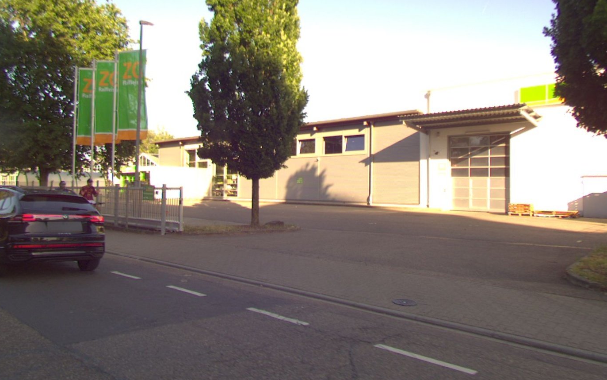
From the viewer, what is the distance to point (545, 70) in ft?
83.1

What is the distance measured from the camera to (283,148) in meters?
16.6

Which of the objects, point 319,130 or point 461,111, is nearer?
point 461,111

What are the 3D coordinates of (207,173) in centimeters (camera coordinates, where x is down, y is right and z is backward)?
(-195, -1145, -5268)

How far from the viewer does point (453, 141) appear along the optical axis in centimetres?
2928

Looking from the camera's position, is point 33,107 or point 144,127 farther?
point 33,107

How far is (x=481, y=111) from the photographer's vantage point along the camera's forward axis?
25.9 metres

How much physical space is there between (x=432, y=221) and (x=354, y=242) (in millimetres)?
8624

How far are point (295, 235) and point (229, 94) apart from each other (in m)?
5.40

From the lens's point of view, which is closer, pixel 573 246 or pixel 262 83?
pixel 573 246

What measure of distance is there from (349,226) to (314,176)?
1912 centimetres

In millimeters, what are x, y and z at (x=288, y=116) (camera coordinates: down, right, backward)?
(-2741, -561, -16806)

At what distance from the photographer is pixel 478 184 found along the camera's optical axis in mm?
28264

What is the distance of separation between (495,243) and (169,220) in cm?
998

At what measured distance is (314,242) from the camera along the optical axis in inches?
493

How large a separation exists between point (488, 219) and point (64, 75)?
75.1 ft

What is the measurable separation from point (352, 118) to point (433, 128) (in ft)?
21.9

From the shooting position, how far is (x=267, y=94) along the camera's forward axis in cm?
1569

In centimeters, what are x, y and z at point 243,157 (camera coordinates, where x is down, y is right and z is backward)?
(-127, -234, -1731)

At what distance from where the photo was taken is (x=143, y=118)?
1780 cm

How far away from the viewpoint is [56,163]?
72.4 ft

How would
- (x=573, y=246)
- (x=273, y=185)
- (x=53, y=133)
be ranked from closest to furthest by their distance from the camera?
(x=573, y=246)
(x=53, y=133)
(x=273, y=185)

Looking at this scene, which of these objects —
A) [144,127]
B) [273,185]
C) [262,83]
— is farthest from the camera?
[273,185]
